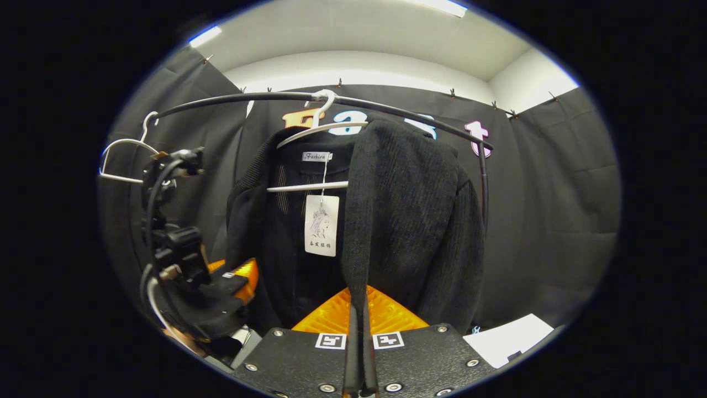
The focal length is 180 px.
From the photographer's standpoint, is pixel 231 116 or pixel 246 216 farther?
pixel 231 116

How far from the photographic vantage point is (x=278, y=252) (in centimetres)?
26.1

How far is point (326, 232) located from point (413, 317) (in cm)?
18.9

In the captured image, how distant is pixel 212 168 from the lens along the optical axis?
75.2cm

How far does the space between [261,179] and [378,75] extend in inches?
60.60

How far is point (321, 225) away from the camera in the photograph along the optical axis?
0.829 feet

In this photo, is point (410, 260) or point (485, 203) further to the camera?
point (485, 203)

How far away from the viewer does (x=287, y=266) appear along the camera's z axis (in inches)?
10.18

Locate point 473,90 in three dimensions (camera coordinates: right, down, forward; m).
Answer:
(1.366, -1.481, 1.287)

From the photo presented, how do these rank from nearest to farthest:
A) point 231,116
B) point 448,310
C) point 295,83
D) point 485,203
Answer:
1. point 448,310
2. point 485,203
3. point 231,116
4. point 295,83

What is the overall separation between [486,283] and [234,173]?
179.6cm

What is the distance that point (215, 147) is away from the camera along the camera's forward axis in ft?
2.477

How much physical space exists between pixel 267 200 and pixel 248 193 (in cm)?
4.2

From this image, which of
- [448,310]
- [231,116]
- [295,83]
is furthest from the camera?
[295,83]

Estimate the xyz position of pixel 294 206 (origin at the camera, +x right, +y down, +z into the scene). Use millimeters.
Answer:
(-97, 6, 271)

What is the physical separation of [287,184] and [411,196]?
0.664 ft

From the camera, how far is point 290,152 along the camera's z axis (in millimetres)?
277

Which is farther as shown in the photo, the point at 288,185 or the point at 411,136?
the point at 288,185

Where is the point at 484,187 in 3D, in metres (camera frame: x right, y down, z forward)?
(0.322, -0.045, 0.355)

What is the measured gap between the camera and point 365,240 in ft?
0.418

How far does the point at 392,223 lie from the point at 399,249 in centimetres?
3.0

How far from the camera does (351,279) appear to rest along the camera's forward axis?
116mm

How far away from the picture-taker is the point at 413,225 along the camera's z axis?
15.9 centimetres
